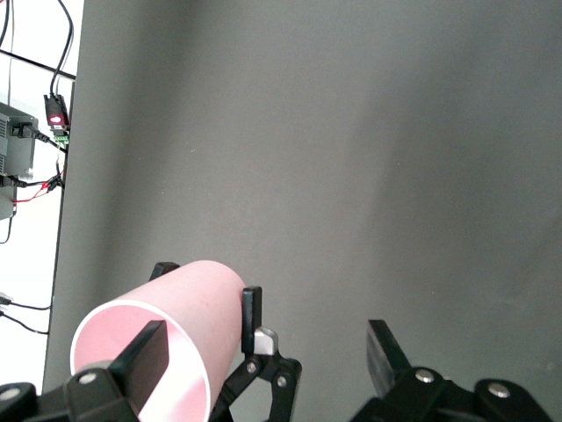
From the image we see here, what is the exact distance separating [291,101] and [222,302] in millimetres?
426

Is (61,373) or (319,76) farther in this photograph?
(61,373)

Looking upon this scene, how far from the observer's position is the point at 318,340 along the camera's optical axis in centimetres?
64.8

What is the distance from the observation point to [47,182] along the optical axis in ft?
2.203

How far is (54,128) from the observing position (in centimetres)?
62.9

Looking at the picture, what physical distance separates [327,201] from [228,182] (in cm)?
17.4

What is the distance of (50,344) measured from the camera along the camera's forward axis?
2.569 ft

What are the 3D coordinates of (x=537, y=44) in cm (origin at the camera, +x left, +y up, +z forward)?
(-35.0, 23.1, 46.4)

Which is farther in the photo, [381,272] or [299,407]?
[299,407]

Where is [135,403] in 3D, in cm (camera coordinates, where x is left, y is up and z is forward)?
(5.2, -6.7, 11.8)

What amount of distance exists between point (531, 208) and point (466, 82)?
21.9 cm

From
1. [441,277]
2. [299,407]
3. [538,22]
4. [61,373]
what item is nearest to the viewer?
[538,22]

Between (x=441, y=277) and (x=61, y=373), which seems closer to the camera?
(x=441, y=277)

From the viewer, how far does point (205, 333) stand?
0.159 metres

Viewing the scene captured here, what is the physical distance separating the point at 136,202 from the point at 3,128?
258 millimetres

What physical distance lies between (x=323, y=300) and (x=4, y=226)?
69.0 cm

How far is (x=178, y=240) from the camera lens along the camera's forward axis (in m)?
0.646

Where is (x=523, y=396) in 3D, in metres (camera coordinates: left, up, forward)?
(-0.066, -0.051, 0.093)

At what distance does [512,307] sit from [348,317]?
0.273 metres

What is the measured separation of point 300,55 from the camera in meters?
0.522

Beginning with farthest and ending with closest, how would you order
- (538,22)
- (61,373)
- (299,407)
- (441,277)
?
(61,373) > (299,407) > (441,277) > (538,22)

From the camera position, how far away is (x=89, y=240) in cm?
68.3

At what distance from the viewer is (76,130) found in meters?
0.621
